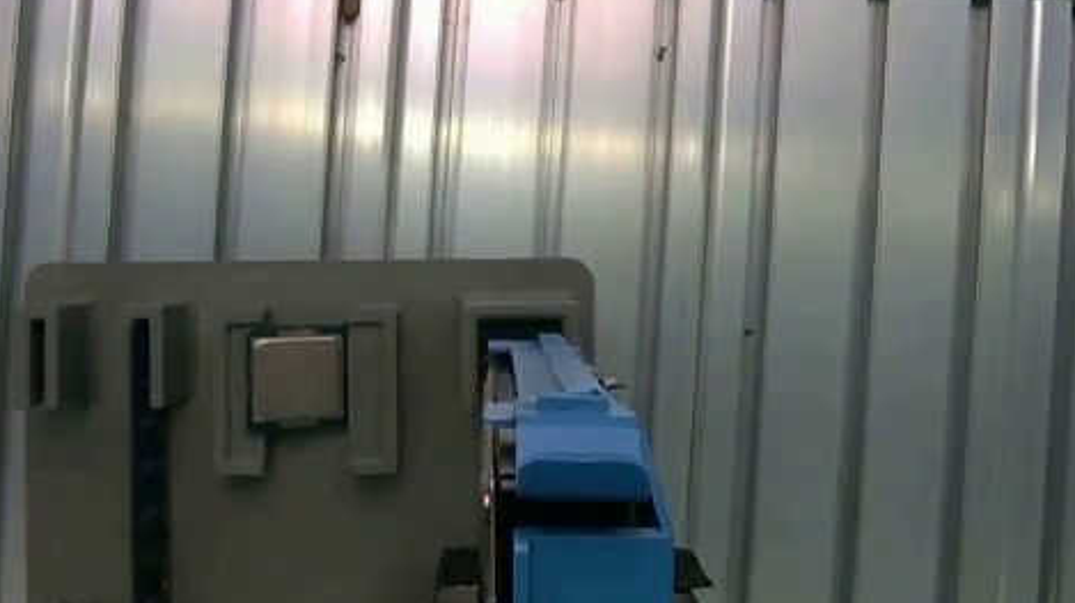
the square chip broader than 6 cm
Reply YES or NO. Answer: NO
Tell me the distance from the viewpoint to the square chip. (in cm) Answer: In camera coordinates, the square chip has a depth of 32.1 cm.
In the actual world, the square chip located at (x=296, y=377) is how far from the stand located at (x=97, y=480)? (in cm) Answer: As the crow flies, the square chip to the stand is 8.4 cm.
